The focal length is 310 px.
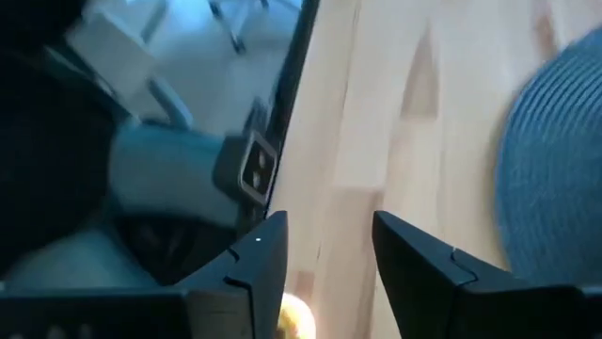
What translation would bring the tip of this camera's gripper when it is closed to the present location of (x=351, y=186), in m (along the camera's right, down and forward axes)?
(0.026, -0.005, 0.140)

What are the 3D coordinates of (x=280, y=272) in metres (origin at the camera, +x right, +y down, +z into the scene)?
(-0.008, 0.030, 0.090)

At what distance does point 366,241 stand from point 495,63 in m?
0.195

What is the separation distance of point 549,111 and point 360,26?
195 mm

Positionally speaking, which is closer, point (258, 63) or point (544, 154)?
point (544, 154)

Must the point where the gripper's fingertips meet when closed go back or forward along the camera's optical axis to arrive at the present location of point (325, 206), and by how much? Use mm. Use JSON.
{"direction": "forward", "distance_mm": 138}

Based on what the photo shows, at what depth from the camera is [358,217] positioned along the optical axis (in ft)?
0.775

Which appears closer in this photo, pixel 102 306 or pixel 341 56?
pixel 102 306

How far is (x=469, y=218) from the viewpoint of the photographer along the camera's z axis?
8.46 inches

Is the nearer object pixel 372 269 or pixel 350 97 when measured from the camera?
pixel 372 269

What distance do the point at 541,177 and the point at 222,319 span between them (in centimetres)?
24.7

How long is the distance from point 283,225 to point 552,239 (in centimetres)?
19.9

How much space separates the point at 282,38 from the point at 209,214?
0.217 m

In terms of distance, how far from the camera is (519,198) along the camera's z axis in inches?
8.35

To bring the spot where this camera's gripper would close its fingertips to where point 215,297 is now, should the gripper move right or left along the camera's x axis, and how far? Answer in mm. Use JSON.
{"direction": "left", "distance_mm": 23}

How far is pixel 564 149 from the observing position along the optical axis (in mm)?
218

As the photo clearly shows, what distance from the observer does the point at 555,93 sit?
0.239 m

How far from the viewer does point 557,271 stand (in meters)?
0.188

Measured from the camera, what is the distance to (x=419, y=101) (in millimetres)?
268

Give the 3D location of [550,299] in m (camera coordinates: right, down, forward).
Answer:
(0.031, 0.017, 0.038)

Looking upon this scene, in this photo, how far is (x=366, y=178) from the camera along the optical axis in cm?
24.9

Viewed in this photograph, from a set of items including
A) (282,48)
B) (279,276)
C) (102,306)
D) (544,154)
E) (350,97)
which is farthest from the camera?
(282,48)

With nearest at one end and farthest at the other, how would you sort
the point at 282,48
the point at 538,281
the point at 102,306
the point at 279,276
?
the point at 102,306 < the point at 279,276 < the point at 538,281 < the point at 282,48

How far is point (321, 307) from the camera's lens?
215 millimetres

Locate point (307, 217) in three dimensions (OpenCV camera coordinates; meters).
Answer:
(0.000, 0.038, 0.247)

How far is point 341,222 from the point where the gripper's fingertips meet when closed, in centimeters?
13.2

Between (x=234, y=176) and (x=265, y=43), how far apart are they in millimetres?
209
